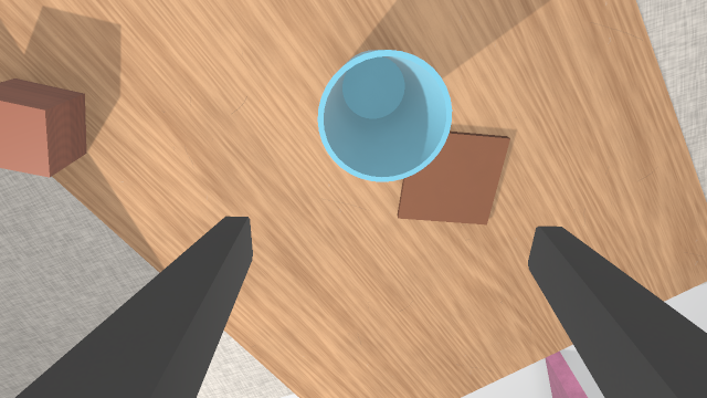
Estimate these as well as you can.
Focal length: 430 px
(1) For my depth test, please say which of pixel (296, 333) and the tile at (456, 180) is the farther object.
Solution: pixel (296, 333)
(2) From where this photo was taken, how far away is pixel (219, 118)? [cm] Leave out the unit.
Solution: 30.6
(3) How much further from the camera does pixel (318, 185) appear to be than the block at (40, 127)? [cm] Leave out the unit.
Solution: 7.2
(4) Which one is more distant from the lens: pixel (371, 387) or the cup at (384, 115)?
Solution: pixel (371, 387)
